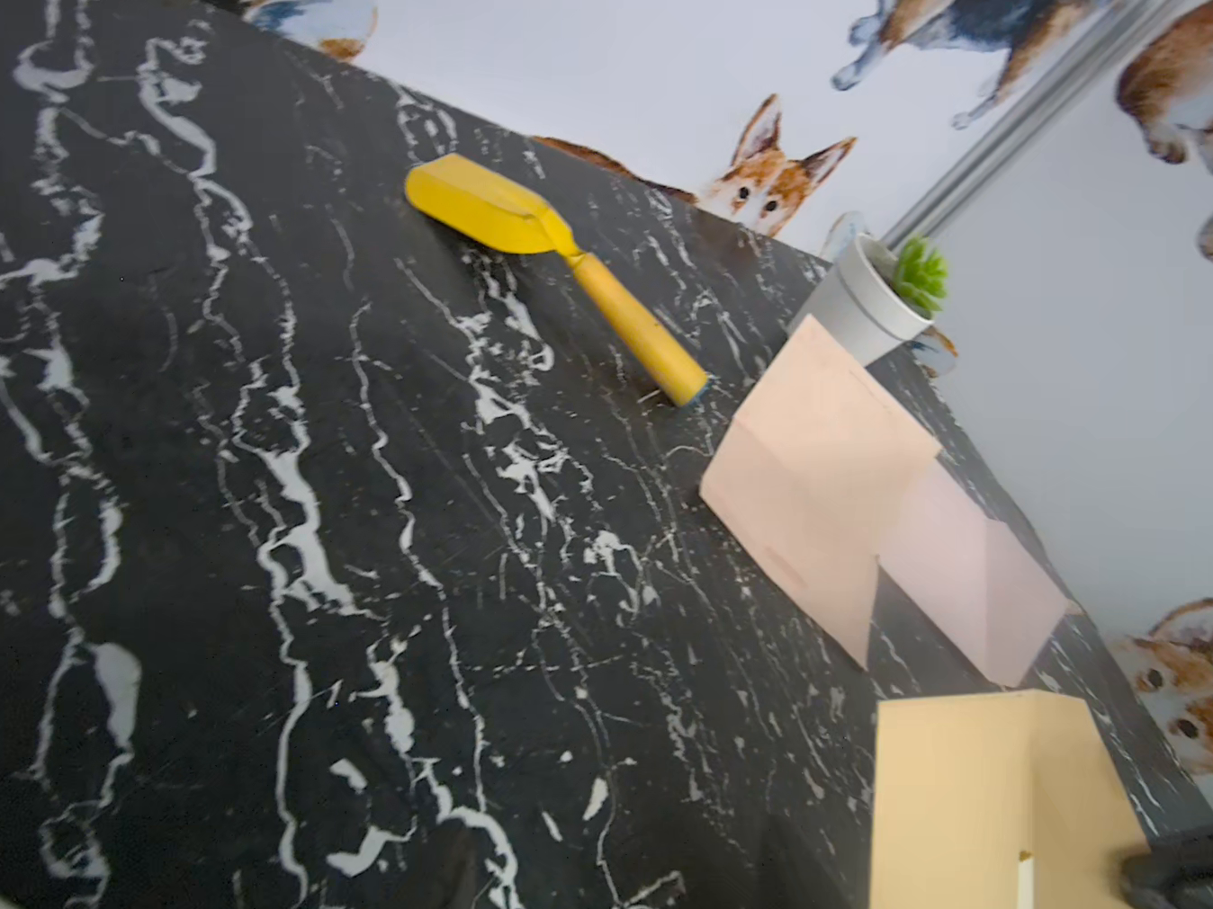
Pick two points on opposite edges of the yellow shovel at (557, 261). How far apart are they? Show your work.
True span ≈ 19.2 cm
Edge pixels: (426, 162), (707, 375)
Span in the image = sqrt((707 - 426)^2 + (375 - 162)^2) = 353 px
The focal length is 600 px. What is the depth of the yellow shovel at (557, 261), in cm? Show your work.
Distance from the camera = focal length * true span / span in the image = 600 * 19.2 / 353 = 32.6 cm
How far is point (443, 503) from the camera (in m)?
0.244
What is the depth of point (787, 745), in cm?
28.5
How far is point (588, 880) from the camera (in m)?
0.203
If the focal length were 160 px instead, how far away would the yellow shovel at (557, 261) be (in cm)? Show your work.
Distance from the camera = focal length * true span / span in the image = 160 * 19.2 / 353 = 8.7 cm
